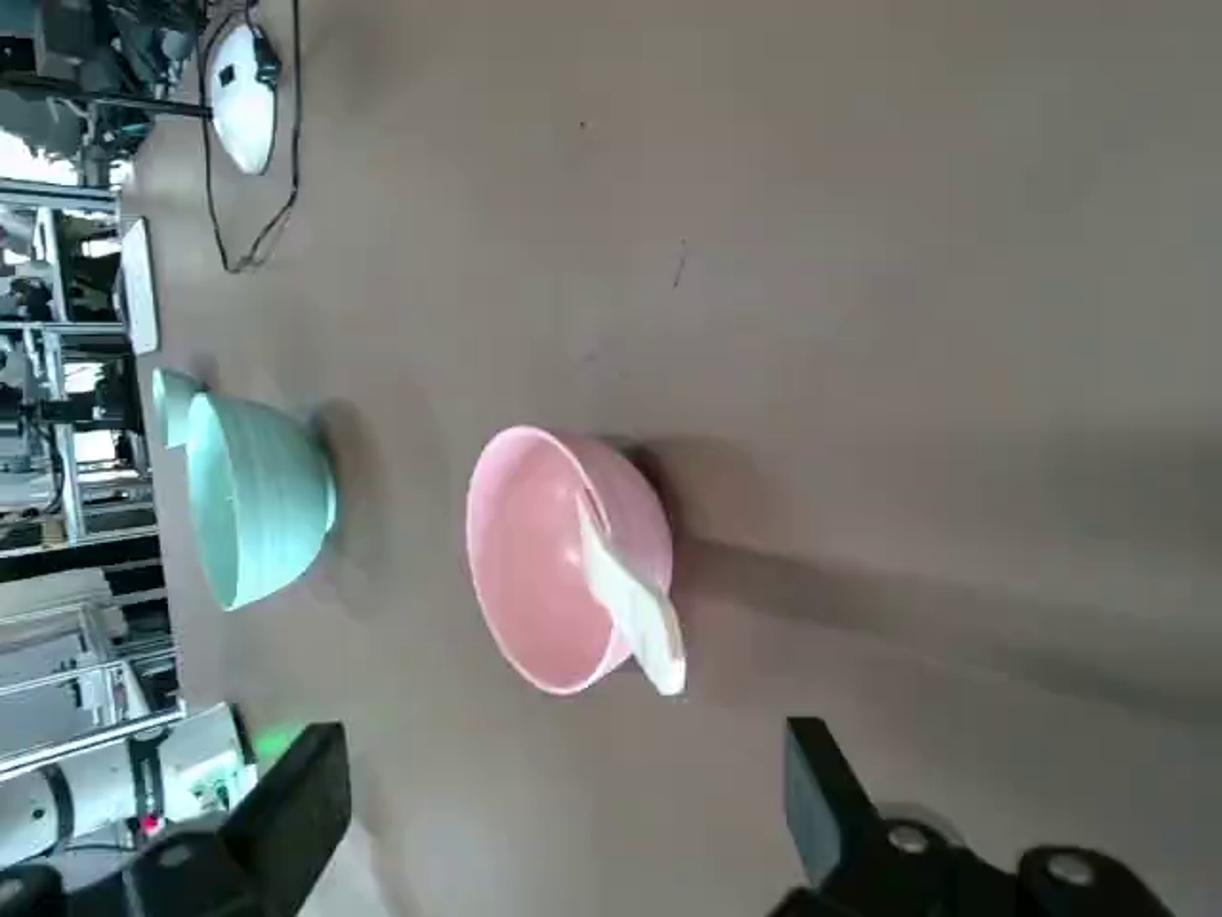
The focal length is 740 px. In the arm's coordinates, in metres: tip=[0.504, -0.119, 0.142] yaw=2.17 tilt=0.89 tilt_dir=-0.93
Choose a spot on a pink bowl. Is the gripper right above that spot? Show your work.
Pink bowl: at (545, 619)
Spot straight below the gripper: (928, 581)
Offset right in the image ~ -0.176 m
Offset up in the image ~ -0.054 m
Image right, in the arm's axes = (cos(yaw), sin(yaw)) = (cos(2.17), sin(2.17)) = (-0.564, 0.826)
Image up, in the arm's axes = (-sin(yaw), cos(yaw)) = (-0.826, -0.564)
Move = offset right * image right + offset up * image up = -0.176 * (-0.564, 0.826) + (-0.054) * (-0.826, -0.564) = (0.144, -0.115) m
Target = tip + move = (0.504, -0.119) + (0.144, -0.115) = (0.648, -0.234) m
Distance to move = sqrt(0.144**2 + (-0.115)**2) = 0.184 m
Lined up (within 0.02 m)? 0.184 >= 0.02, so no
